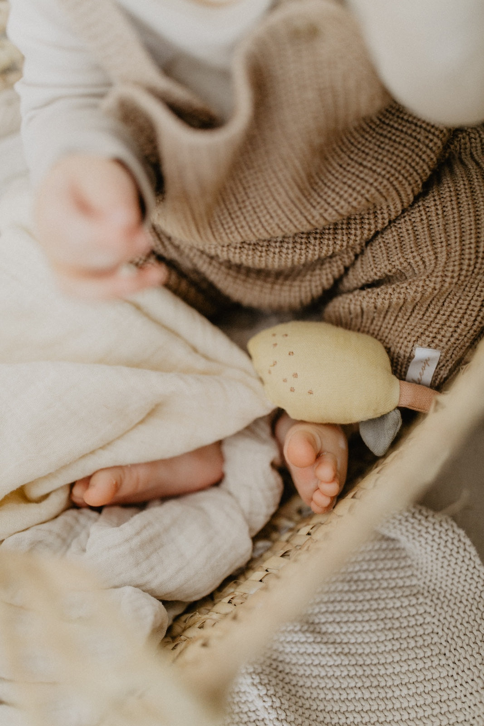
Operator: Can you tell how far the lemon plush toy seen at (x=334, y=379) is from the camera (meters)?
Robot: About 0.437 meters.
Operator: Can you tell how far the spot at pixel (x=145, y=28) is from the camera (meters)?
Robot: About 0.319 meters.
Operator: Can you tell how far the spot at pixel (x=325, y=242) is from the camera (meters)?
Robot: About 0.424 meters.
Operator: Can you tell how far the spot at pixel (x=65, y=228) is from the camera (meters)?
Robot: About 0.296 meters.
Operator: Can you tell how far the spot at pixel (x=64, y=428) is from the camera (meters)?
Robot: About 0.434 meters.
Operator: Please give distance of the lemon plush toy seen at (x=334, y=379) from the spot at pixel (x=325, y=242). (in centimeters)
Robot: About 8.1 centimeters.
